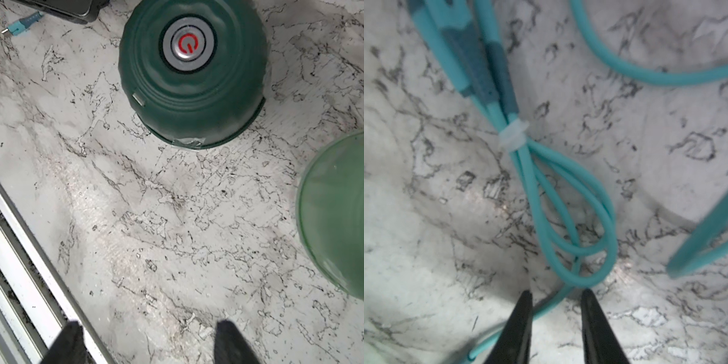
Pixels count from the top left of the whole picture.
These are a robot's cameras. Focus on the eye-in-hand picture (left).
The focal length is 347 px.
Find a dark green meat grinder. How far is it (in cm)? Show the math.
Position in the image: (193, 61)
Opposite edges: (120, 55), (266, 67)
Apparent size = sqrt((266 - 120)**2 + (67 - 55)**2) = 146 px
Actual size ~ 7.4 cm
Depth = focal length * actual size / apparent size = 347 * 7.4 / 146 = 17.6 cm
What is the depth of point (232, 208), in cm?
27.2
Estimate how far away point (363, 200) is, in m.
0.150
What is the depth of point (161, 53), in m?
0.173
